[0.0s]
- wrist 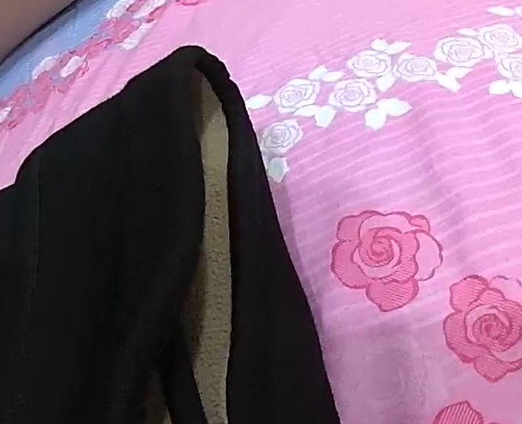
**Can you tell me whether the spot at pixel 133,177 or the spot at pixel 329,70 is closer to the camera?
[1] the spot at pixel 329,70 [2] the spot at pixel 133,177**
[2]

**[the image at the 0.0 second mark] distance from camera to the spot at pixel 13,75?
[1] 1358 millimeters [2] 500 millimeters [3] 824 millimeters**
[2]

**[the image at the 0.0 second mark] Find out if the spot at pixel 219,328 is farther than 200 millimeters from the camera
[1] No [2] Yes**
[1]

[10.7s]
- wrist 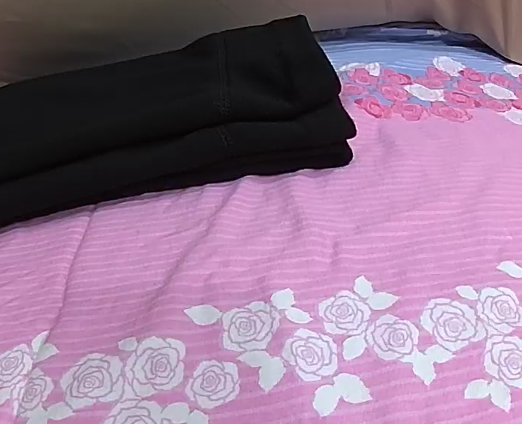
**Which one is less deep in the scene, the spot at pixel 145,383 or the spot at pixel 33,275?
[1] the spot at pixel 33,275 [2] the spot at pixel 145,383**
[2]

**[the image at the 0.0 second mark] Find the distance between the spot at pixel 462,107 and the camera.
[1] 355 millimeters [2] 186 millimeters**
[2]

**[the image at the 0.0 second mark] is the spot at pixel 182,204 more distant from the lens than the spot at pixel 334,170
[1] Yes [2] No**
[2]

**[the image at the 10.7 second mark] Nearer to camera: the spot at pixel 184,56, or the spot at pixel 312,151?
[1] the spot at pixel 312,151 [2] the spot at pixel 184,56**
[1]

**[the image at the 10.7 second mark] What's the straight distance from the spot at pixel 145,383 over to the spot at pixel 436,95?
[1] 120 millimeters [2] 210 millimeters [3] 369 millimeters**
[3]

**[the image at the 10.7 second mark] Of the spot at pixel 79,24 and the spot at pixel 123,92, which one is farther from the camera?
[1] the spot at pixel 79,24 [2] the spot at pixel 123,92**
[1]

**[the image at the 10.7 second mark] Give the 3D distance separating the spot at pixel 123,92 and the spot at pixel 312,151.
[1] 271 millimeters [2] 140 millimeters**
[2]

